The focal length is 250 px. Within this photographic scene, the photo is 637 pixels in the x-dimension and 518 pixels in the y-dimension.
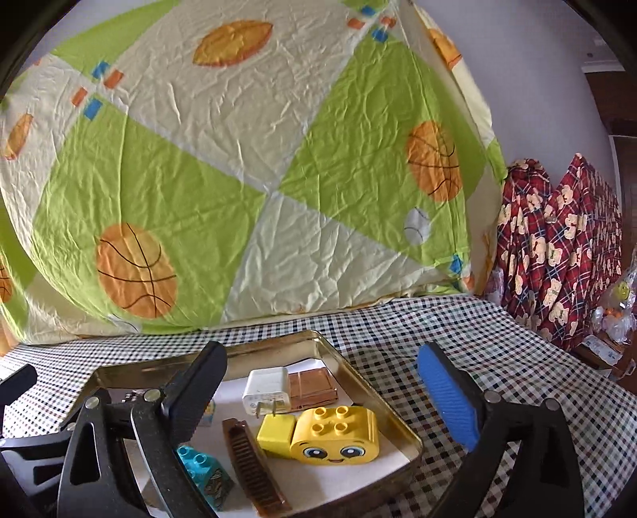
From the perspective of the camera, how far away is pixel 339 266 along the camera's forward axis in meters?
0.40

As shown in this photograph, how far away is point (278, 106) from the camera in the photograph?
1.022 ft

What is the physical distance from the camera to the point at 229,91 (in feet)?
0.93

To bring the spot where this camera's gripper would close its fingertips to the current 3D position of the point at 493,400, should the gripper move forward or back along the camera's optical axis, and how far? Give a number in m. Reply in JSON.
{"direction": "back", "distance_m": 0.068}

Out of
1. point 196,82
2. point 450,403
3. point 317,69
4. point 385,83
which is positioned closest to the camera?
point 450,403

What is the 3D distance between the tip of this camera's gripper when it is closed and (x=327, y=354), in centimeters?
13.3

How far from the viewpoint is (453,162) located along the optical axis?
15.79 inches

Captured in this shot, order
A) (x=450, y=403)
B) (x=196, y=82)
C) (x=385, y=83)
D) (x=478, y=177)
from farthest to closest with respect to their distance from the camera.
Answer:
(x=478, y=177)
(x=385, y=83)
(x=196, y=82)
(x=450, y=403)

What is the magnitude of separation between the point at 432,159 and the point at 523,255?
326 mm

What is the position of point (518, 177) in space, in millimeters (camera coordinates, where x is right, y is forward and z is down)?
(553, 477, -272)

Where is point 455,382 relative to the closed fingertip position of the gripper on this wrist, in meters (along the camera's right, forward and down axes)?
(0.049, -0.054, 0.004)

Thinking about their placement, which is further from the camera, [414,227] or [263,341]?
[414,227]

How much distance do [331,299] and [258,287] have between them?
12.3 cm

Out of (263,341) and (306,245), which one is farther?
(306,245)

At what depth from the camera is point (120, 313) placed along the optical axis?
311 mm

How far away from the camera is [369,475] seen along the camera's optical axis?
0.426 feet

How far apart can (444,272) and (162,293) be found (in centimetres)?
51.1

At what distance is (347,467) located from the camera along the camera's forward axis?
0.458ft

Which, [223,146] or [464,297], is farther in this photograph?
[464,297]

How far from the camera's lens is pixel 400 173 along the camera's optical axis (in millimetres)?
387

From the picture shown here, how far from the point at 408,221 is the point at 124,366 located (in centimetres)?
47.8

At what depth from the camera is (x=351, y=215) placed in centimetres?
38.2

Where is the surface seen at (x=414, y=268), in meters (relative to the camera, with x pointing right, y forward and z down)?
(0.172, 0.431, -0.011)

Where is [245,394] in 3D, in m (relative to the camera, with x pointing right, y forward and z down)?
(-0.061, 0.174, 0.097)

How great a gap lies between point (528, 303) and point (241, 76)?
2.389ft

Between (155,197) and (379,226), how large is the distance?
36.2 centimetres

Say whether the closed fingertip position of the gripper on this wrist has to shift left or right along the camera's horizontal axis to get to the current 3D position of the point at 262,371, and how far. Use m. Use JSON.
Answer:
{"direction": "left", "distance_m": 0.056}
